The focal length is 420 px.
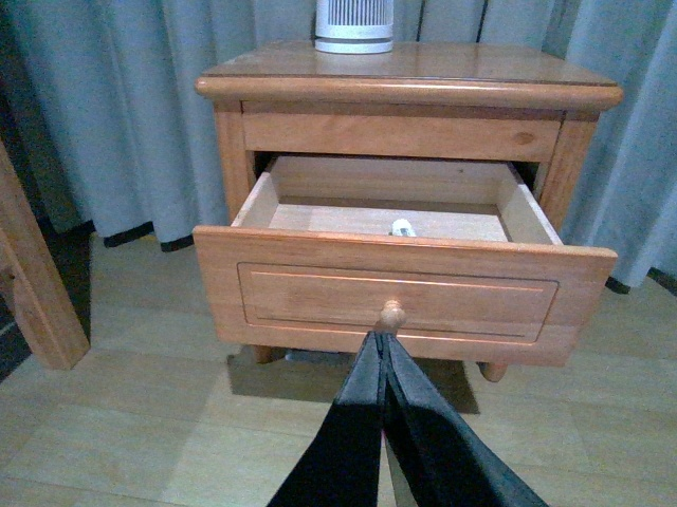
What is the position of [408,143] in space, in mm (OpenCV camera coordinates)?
(84, -139, 504)

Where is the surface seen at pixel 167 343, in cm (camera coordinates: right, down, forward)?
(-32.8, 16.3, 81.0)

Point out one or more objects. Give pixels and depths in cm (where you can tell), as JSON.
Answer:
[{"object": "nightstand", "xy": [407, 76]}, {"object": "drawer", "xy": [403, 299], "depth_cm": 39.8}, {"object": "medicine bottle", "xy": [403, 227], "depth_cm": 53.3}]

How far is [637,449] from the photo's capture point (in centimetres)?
63.0

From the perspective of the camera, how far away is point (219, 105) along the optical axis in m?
0.50

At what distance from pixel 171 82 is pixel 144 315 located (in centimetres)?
48.8

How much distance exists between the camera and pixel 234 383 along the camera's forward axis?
0.73 metres

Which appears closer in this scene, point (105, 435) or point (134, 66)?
point (105, 435)

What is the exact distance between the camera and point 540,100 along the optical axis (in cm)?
45.6

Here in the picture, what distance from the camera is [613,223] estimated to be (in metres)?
0.90

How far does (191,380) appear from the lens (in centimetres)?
73.8

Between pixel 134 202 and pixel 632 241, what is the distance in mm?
1147

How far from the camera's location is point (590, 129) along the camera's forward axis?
0.48 meters

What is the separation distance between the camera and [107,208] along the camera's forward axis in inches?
39.50

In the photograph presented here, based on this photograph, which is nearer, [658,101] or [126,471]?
[126,471]

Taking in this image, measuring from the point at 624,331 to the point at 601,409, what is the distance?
0.23m

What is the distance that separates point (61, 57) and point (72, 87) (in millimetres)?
55

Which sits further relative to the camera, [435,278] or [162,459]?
[162,459]
